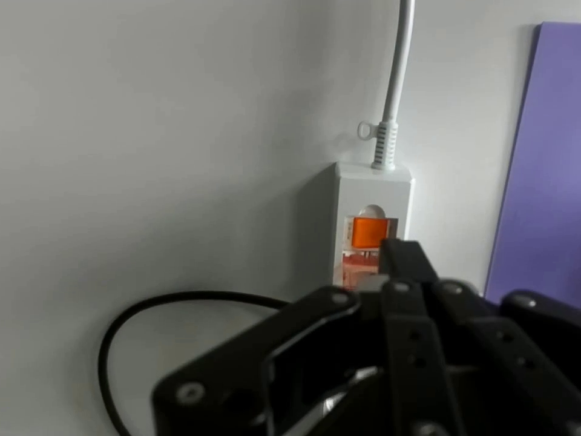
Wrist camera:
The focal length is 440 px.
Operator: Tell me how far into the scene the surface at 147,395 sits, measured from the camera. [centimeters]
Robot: Its depth is about 39.4 cm.
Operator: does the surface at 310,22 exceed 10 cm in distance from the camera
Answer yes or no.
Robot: yes
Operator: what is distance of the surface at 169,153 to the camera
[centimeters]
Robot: 31.8 cm or so.
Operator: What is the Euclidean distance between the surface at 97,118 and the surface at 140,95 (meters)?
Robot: The distance is about 0.036 m.
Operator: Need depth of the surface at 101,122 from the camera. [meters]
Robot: Around 0.316 m.
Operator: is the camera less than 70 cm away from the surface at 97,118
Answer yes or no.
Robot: yes
